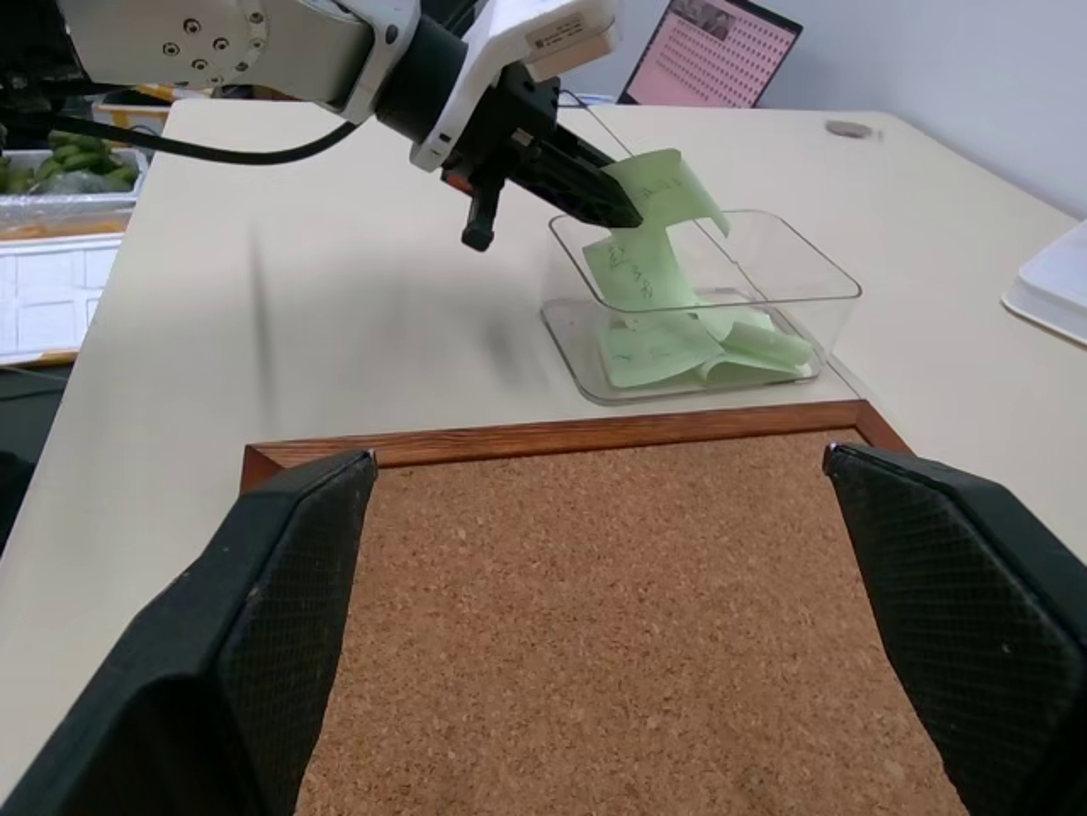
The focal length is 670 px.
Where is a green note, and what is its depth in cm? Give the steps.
Location: (658, 179)
Endpoints: (645, 216), (698, 180)
Span in pixels = √((698 − 645)² + (216 − 180)²) = 64 px
Actual span ≈ 3.2 cm
Depth = focal length × actual span ÷ span in pixels = 670 × 3.2 ÷ 64 = 33.5 cm
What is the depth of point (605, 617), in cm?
22.7
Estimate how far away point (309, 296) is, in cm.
37.2
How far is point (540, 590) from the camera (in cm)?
23.3
